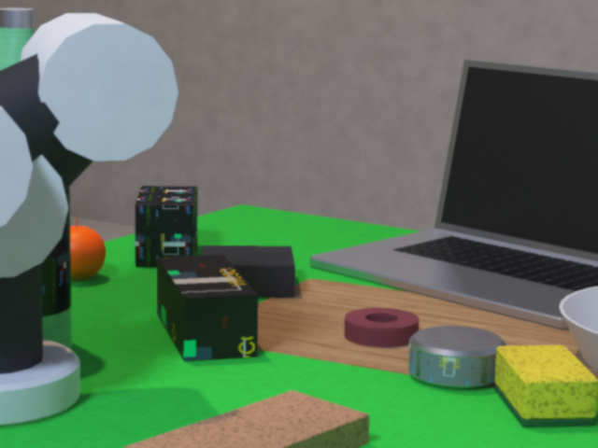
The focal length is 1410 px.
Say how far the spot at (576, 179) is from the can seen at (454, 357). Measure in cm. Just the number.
52
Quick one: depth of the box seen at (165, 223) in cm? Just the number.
161
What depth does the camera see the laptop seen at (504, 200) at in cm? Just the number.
173
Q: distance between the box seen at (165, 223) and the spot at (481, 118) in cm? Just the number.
43
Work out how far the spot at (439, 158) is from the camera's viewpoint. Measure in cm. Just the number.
432
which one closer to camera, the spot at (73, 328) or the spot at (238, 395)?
spot at (238, 395)
